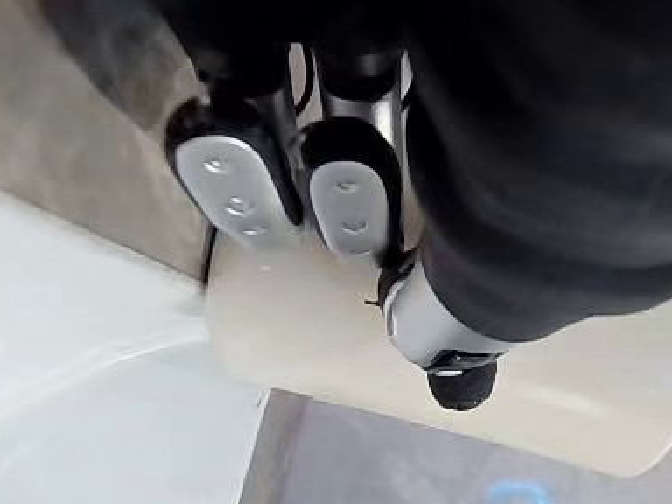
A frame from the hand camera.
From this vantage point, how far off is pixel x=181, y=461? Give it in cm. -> about 18.6 cm
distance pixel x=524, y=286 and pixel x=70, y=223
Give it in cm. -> about 8.7 cm
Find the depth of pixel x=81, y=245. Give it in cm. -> about 12.1 cm
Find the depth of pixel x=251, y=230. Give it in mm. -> about 125 mm
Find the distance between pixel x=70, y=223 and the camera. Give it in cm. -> about 11.5 cm
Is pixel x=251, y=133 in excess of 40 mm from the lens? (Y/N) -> Y
